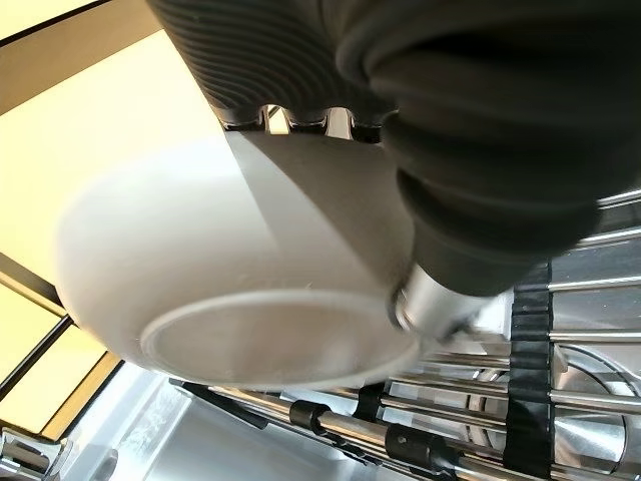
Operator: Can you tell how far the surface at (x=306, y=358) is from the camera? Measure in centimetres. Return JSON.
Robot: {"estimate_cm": 13.1}
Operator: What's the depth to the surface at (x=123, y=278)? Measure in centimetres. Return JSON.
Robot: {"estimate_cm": 9.6}
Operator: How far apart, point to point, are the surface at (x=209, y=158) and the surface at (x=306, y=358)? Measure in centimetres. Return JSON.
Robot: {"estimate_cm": 8.5}
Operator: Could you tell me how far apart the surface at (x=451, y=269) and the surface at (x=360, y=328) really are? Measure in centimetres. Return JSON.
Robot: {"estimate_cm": 4.7}
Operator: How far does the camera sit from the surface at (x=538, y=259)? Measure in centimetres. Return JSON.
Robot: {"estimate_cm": 6.1}
